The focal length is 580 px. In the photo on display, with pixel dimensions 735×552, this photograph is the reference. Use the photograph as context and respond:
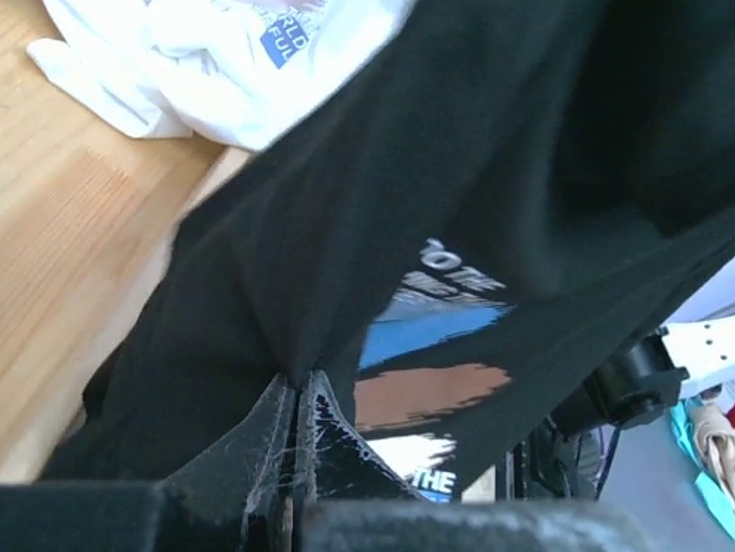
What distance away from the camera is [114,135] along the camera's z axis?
0.42 meters

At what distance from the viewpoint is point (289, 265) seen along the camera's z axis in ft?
0.47

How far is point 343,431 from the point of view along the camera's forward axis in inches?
3.97

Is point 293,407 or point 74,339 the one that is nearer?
point 293,407

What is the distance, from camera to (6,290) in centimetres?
30.8

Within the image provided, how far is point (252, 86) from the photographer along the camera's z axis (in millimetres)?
470

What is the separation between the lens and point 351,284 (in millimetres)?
139

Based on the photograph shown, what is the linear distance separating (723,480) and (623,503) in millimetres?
240

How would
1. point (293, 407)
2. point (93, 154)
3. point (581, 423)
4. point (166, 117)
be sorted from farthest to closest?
point (581, 423), point (166, 117), point (93, 154), point (293, 407)

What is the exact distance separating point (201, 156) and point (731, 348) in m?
0.52

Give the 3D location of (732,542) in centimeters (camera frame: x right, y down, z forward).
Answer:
(52.4, 38.3, 84.3)

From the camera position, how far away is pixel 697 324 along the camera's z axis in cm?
58.4

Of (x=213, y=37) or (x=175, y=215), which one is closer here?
(x=175, y=215)

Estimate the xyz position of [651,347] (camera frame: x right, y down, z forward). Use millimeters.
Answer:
(282, 71, 585)

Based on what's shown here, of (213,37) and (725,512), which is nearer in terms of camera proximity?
(213,37)

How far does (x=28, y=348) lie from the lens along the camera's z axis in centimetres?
30.0

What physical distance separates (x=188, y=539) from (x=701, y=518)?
3.176ft

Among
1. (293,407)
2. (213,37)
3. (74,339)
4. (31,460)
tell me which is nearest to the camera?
(293,407)

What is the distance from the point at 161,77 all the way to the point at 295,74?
5.22 inches

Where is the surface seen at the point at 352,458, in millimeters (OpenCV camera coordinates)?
(-2, 28, 88)

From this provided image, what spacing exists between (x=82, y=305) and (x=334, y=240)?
0.26 m

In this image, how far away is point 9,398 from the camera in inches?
11.04

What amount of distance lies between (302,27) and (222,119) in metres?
0.15
